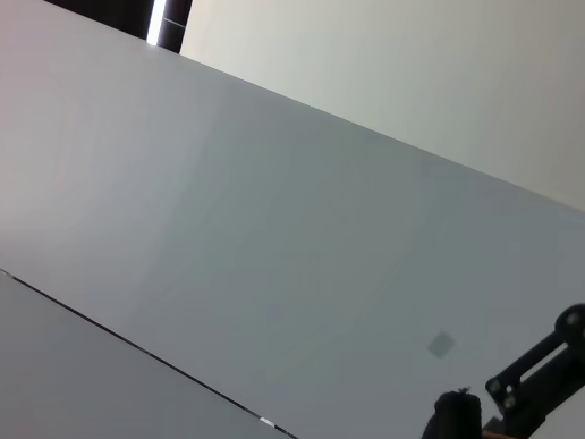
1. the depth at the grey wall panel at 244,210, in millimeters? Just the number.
796
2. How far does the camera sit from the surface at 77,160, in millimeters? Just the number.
859
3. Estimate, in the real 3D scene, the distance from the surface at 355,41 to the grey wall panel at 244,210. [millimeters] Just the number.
808
